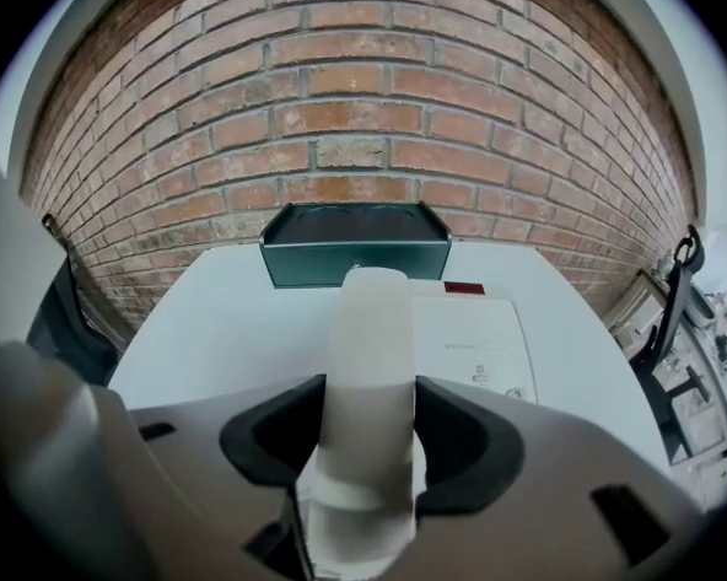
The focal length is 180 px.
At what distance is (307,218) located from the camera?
0.917ft

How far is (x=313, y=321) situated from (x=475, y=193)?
14.54 inches

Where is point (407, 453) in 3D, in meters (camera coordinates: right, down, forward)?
(0.024, 0.094, 0.085)

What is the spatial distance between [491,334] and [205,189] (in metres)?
0.50

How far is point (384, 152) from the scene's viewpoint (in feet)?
0.86

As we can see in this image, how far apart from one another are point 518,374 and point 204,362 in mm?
314

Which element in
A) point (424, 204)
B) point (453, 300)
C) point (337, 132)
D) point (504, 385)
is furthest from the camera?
point (424, 204)

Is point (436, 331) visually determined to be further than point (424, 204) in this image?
No

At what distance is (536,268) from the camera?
1.027ft

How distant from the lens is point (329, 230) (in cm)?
24.4

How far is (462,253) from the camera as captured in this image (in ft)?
1.12

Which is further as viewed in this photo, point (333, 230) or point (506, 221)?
point (506, 221)

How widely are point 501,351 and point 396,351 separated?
8.8cm

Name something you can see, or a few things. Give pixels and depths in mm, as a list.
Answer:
- brick wall (354,120): 227 mm
- white table (213,331): 209 mm
- dark green box (354,246): 222 mm
- pale telephone handset (372,340): 103 mm

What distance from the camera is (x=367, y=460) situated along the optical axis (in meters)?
0.08

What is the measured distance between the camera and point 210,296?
25.4cm

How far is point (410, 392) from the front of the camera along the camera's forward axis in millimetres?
96

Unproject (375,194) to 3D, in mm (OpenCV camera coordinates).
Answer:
(20, -173, 312)
